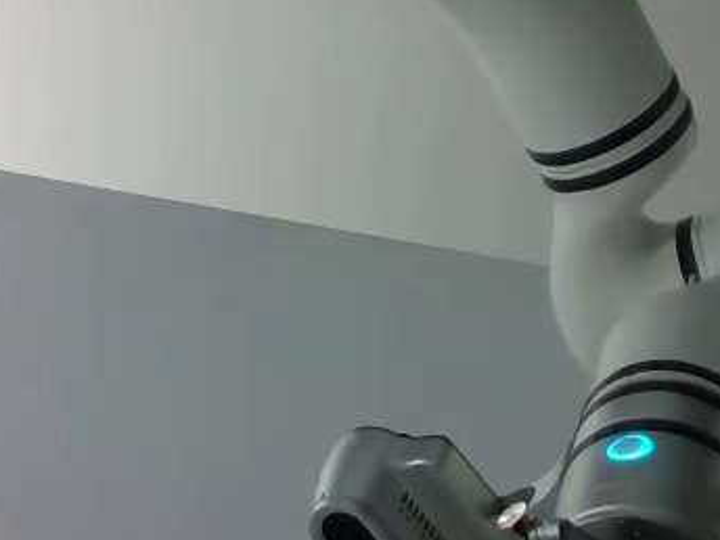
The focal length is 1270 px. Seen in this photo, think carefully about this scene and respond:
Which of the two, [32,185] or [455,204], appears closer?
[32,185]

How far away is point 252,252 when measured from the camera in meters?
0.822

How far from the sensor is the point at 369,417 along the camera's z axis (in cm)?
80.7

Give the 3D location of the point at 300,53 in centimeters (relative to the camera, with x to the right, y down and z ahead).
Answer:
(-9.4, -34.3, 201.7)

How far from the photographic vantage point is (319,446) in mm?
810

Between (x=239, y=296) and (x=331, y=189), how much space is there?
3.950ft

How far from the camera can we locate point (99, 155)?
6.809 ft

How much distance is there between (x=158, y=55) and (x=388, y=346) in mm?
1352

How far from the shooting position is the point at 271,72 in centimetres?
202.5

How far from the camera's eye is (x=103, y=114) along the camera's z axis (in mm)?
2069

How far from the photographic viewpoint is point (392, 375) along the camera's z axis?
0.806m

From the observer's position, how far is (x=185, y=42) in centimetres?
204.7

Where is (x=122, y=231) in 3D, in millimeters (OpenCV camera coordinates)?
(-157, -26, 833)

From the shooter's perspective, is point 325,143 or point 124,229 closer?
point 124,229

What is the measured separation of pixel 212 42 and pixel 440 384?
1.344 meters

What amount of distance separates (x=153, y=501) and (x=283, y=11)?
132.3 centimetres

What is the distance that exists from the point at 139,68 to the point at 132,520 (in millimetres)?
1345

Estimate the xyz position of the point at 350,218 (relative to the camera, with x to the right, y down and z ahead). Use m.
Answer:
(-0.015, -0.081, 2.013)

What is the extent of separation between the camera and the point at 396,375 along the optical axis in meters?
0.806

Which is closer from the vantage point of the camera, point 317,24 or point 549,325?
point 549,325

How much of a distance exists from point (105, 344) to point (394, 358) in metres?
0.191
